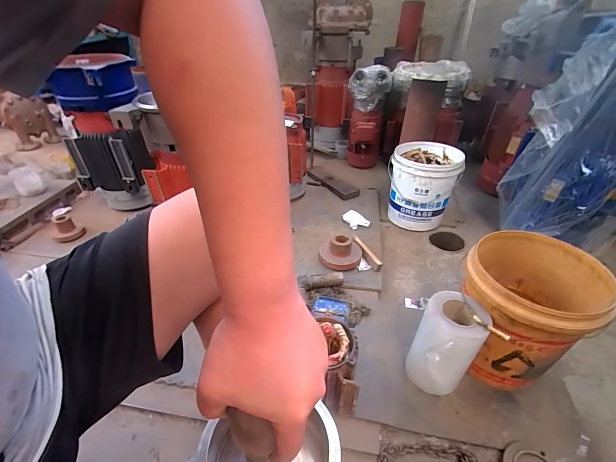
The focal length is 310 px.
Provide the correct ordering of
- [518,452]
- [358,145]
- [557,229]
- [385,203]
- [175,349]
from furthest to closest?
1. [358,145]
2. [385,203]
3. [557,229]
4. [518,452]
5. [175,349]

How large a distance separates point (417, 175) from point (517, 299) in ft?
2.24

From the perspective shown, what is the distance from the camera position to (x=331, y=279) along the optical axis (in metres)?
1.07

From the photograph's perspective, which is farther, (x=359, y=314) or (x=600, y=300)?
(x=359, y=314)

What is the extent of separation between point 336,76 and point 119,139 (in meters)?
1.21

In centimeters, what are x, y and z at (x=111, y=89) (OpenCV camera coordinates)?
(-80.0, -57.1, 127.2)

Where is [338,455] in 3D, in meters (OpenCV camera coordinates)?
(0.033, 0.252, 0.332)

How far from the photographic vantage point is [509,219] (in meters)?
1.25

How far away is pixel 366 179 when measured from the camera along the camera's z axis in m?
1.76

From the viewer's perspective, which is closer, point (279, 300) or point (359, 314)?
point (279, 300)

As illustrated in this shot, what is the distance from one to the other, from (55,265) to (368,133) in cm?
152.7

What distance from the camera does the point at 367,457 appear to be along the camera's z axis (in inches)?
26.47

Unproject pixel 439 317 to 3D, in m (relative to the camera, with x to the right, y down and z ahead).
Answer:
(0.294, 0.195, 0.683)

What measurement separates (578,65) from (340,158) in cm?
120.3

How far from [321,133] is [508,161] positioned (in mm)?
1086

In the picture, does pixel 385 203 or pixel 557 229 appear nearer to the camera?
pixel 557 229

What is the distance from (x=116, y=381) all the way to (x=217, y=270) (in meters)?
0.30

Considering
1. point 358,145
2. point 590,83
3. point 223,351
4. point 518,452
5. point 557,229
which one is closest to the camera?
point 223,351

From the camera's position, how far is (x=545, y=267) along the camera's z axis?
824mm

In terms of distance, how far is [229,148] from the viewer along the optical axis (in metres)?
0.21

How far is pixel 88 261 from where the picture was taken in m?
0.43

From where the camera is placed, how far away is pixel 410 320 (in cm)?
98.5

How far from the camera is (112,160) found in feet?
4.57
